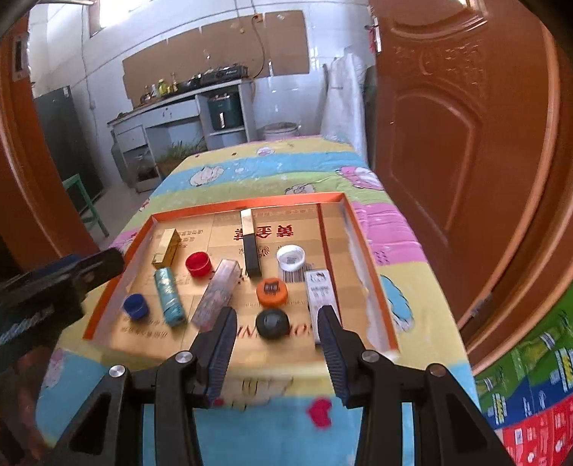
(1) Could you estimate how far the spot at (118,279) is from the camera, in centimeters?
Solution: 23cm
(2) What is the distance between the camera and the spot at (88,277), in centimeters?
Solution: 9cm
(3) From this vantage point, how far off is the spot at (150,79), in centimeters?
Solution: 159cm
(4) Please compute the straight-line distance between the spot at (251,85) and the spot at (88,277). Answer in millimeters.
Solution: 1980mm
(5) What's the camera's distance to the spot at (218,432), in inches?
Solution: 5in
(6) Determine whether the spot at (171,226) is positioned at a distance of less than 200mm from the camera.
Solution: no
